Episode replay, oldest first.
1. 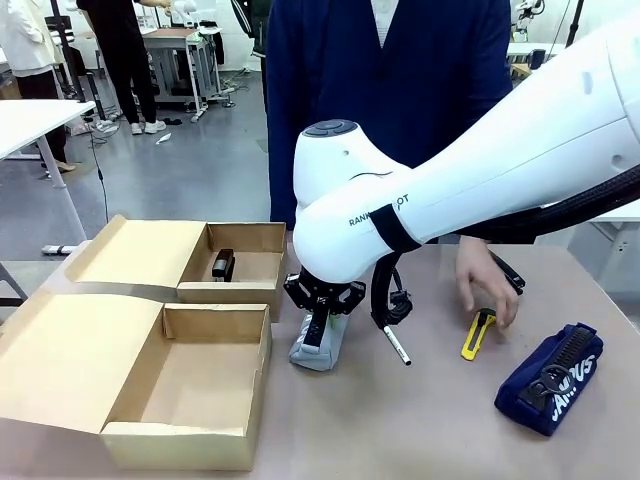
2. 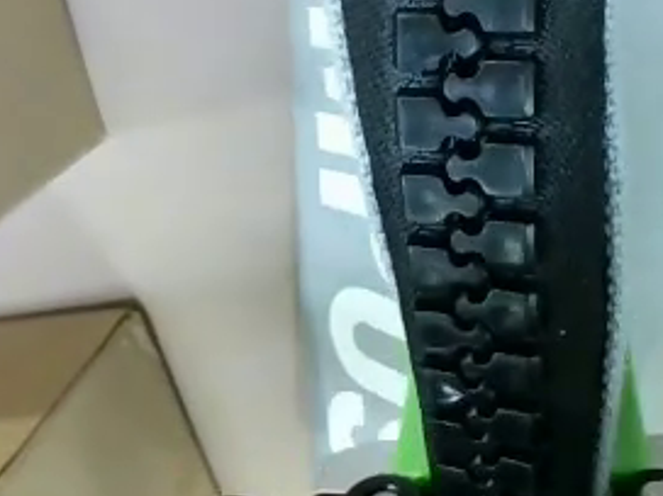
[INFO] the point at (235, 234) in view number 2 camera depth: 20.7 centimeters
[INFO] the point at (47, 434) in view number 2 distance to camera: 18.2 centimeters
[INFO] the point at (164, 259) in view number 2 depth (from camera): 21.4 centimeters
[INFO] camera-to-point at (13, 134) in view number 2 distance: 17.3 centimeters
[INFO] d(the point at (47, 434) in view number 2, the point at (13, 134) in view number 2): 6.2 centimeters
